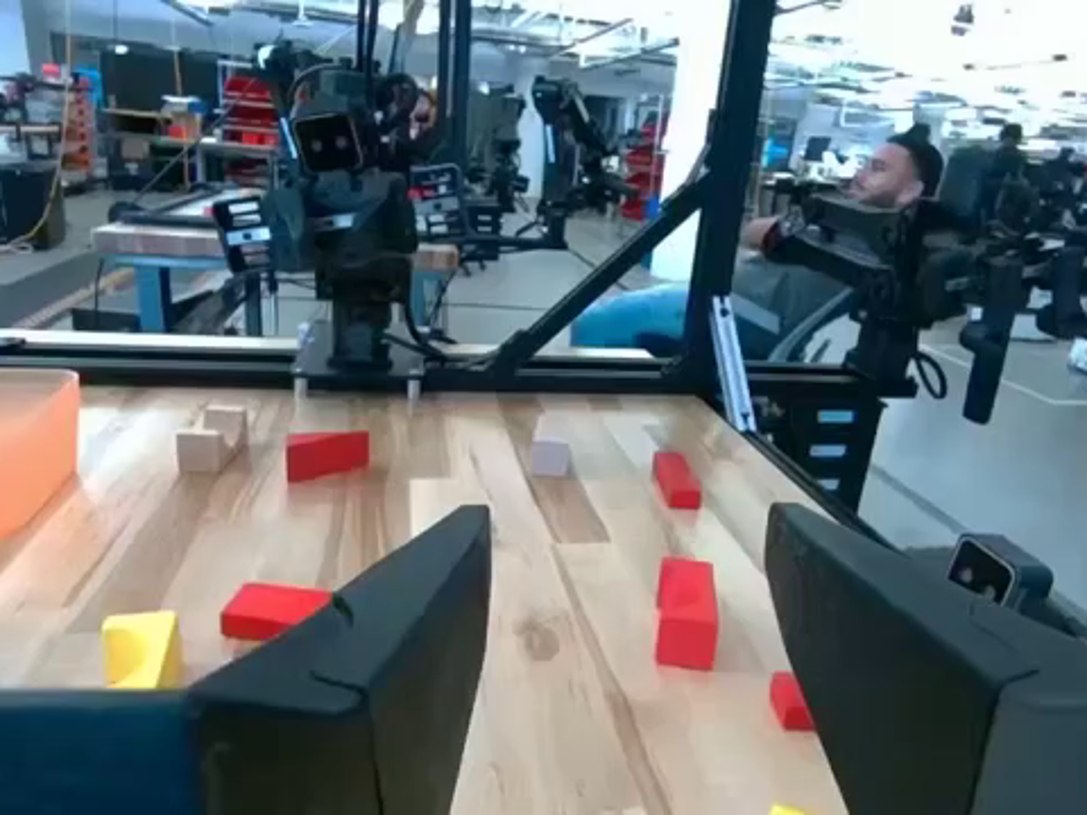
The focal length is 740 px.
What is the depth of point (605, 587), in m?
0.443
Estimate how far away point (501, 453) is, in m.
0.618
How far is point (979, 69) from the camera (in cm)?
376.2
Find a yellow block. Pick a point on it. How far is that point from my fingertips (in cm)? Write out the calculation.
Where the fingertips would meet: at (641, 542), depth ~ 11.0 cm
Yellow block: at (139, 635), depth ~ 32.2 cm
Ahead = object depth - fingertip depth = 32.2 - 11.0 = 21.2 cm
Right of the fingertips ~ -20.3 cm
Down from the fingertips ~ 7.9 cm
Straight-line distance = sqrt(ahead**2 + right**2 + down**2) = sqrt(21.2**2 + (-20.3)**2 + 7.9**2) = 30.4 cm
